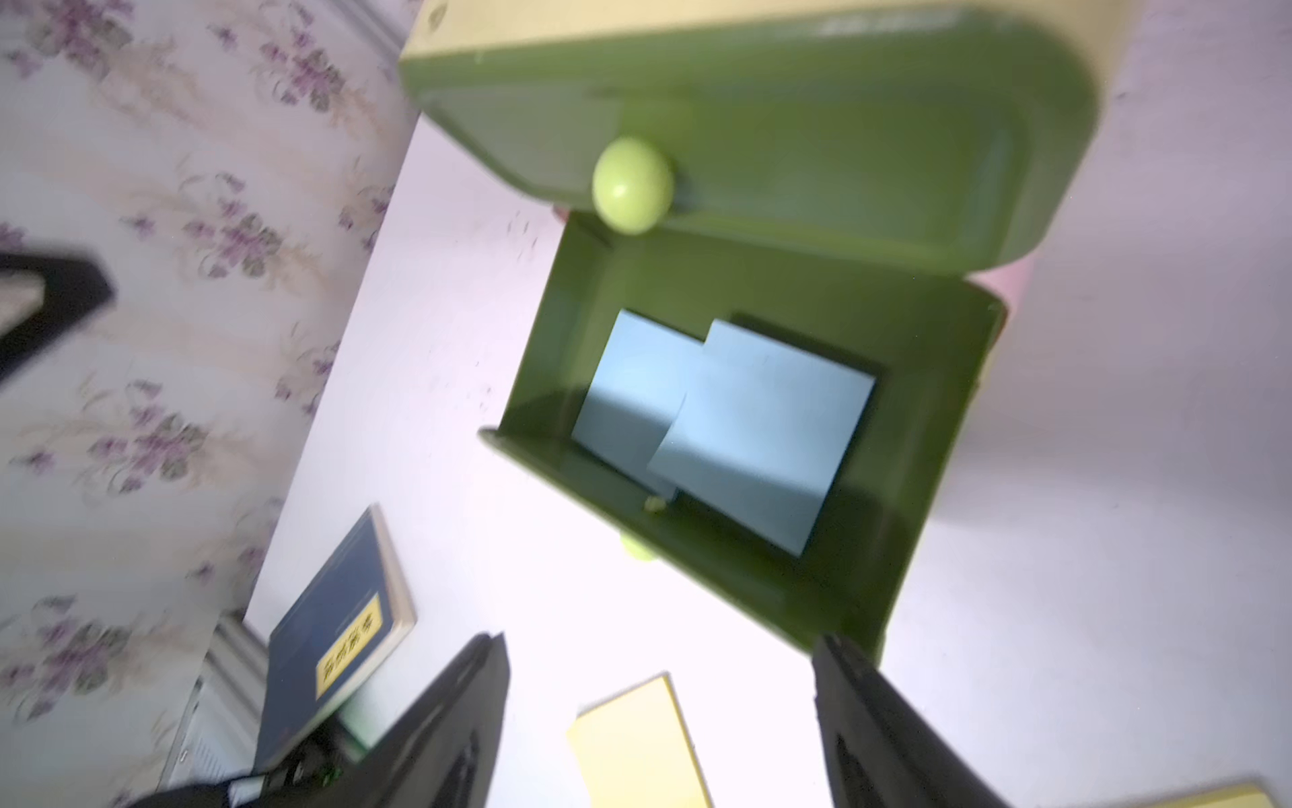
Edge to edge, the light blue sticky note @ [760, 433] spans 0.076 metres.
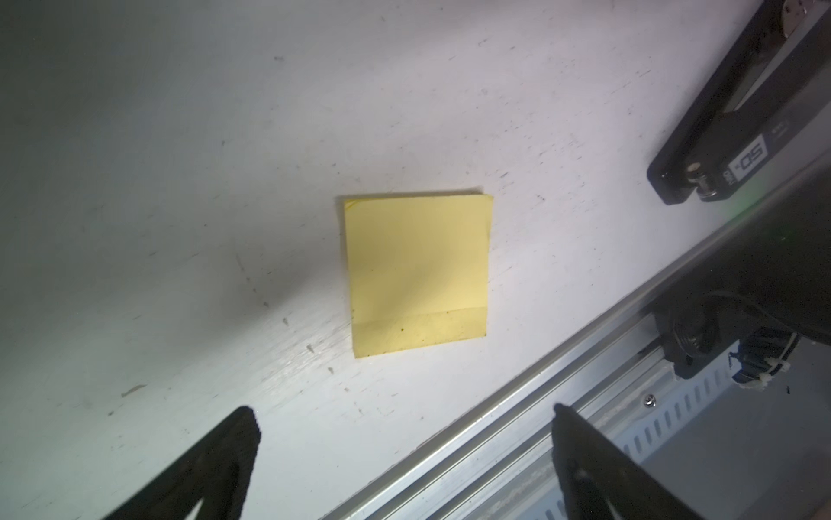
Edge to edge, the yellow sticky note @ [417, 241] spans 0.075 metres.
